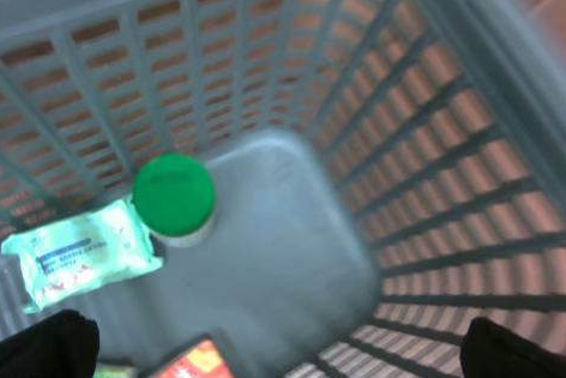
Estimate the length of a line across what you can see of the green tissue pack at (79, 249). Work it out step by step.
Real size ≈ 6.8 cm
Opposite edges: (68, 218), (93, 288)
Size in the image = √((93 - 68)² + (288 - 218)²) = 74 px
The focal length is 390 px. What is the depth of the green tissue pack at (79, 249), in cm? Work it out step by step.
Depth = focal length · real size / size in the image = 390 · 6.8 / 74 = 35.8 cm
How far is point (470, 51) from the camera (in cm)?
21.1
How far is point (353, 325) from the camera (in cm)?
38.8
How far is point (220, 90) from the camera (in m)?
0.32
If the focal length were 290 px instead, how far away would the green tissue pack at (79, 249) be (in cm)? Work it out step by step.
Depth = focal length · real size / size in the image = 290 · 6.8 / 74 = 26.6 cm
